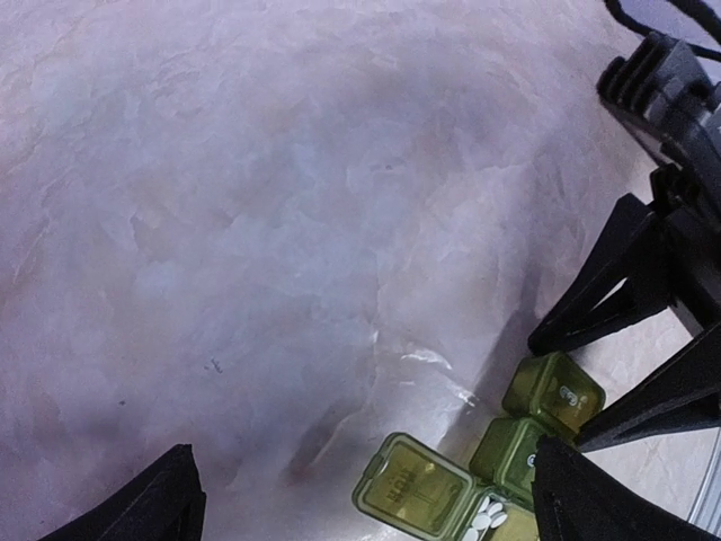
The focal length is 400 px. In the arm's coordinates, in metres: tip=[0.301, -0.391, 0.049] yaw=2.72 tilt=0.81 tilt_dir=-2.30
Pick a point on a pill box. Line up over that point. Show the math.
Pill box: pixel (552, 391)
Going straight down, the gripper lands at: (331, 448)
Offset right in the picture ≈ 0.079 m
Offset up in the picture ≈ 0.016 m
Picture right, in the arm's axes = (cos(yaw), sin(yaw)) = (cos(2.72), sin(2.72)) = (-0.912, 0.409)
Picture up, in the arm's axes = (-sin(yaw), cos(yaw)) = (-0.409, -0.912)
Move = offset right * picture right + offset up * picture up = 0.079 * (-0.912, 0.409) + 0.016 * (-0.409, -0.912) = (-0.079, 0.018) m
Target = tip + move = (0.301, -0.391) + (-0.079, 0.018) = (0.222, -0.373) m
Distance to move = sqrt((-0.079)^2 + 0.018^2) = 0.081 m
Already lined up (within 0.02 m)? 0.081 >= 0.02, so no
